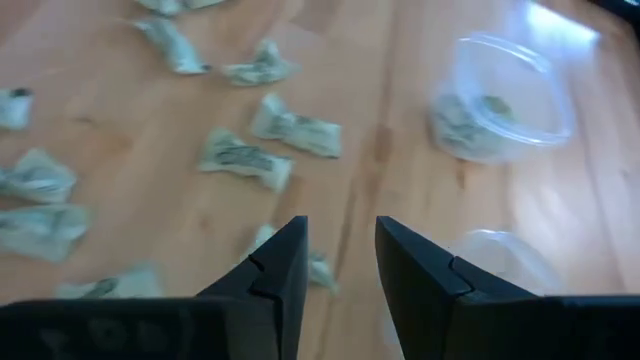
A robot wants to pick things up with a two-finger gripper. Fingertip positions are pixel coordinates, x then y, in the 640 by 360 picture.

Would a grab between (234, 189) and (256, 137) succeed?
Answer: Yes

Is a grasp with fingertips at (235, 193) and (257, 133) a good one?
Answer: Yes

